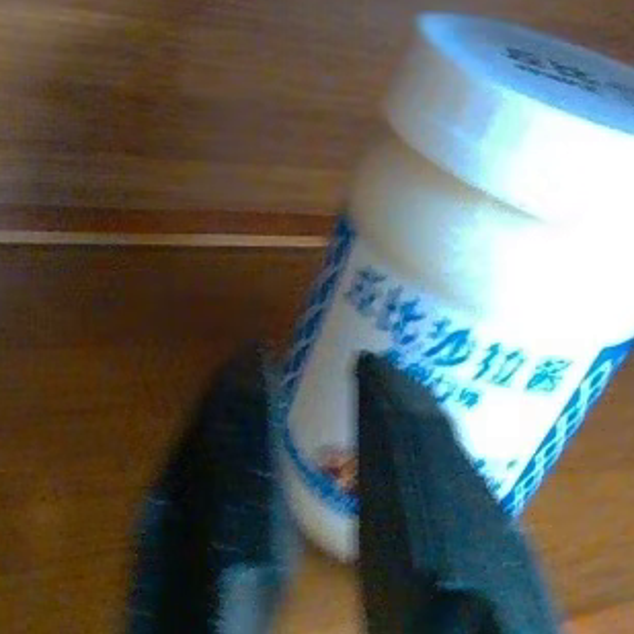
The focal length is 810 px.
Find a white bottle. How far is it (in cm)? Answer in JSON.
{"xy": [499, 259], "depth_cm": 12.1}
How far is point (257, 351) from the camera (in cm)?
10.7
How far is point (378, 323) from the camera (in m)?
0.137
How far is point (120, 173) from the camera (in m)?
0.243
